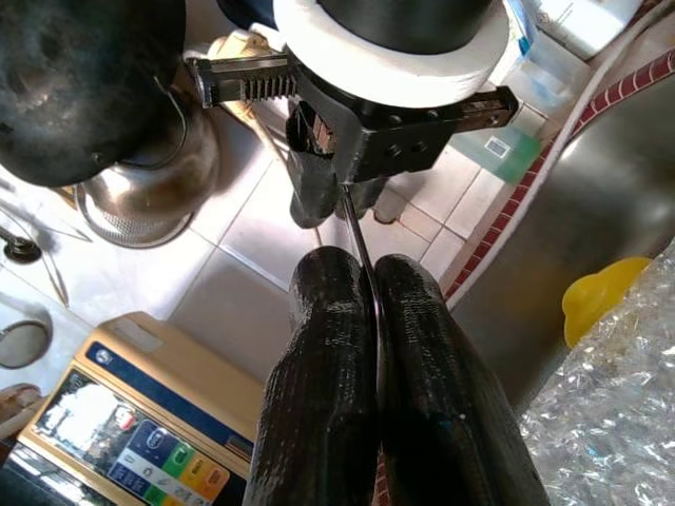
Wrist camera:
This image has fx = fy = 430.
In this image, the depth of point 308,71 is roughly 0.126m.
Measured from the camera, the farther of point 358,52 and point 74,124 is point 74,124.
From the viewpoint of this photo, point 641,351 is 0.125m away.
